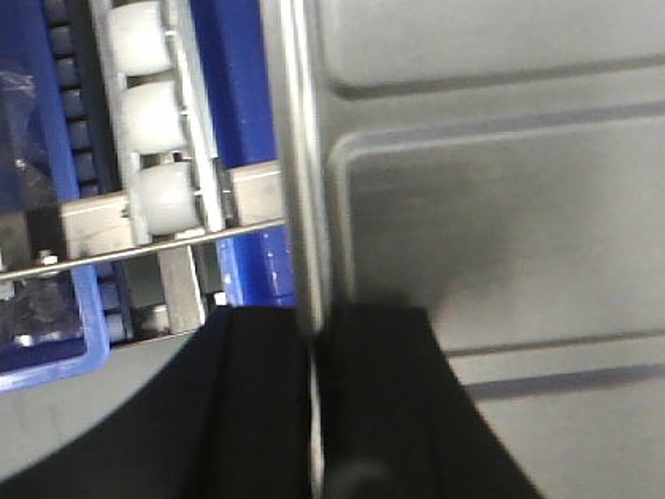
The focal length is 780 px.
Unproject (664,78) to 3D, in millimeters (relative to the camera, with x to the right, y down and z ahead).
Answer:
(50, -26, 119)

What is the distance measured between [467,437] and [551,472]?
59 millimetres

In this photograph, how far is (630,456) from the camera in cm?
13.4

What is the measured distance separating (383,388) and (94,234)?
24.4 centimetres

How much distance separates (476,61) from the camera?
0.117m

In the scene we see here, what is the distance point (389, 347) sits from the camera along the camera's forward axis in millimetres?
100

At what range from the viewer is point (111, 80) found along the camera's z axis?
12.16 inches

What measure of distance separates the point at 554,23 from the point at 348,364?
6.2 cm

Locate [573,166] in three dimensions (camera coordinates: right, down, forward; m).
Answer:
(0.036, -0.013, 0.119)

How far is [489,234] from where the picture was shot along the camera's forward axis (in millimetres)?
121

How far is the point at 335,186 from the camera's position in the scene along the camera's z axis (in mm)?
119

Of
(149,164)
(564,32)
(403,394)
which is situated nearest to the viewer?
(403,394)

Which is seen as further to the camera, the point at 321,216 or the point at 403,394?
the point at 321,216

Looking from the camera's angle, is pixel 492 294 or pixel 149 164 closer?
pixel 492 294

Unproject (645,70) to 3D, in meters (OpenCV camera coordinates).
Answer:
(0.046, -0.027, 0.118)

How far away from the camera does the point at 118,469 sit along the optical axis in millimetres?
71

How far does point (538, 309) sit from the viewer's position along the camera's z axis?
5.08 inches

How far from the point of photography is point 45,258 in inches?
11.92

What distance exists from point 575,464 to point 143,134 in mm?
224

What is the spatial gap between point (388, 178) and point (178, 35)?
22.0 centimetres

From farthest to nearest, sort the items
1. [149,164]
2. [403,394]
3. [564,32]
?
[149,164] → [564,32] → [403,394]

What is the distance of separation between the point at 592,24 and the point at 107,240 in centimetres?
23.7

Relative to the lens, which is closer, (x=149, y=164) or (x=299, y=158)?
(x=299, y=158)
